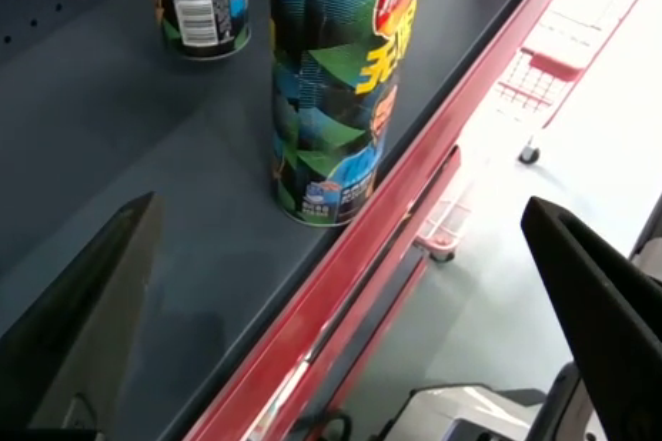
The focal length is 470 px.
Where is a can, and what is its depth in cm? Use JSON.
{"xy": [344, 7], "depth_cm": 17.2}
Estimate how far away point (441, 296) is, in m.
1.33
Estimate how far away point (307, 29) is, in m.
0.18
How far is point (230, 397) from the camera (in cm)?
24.7
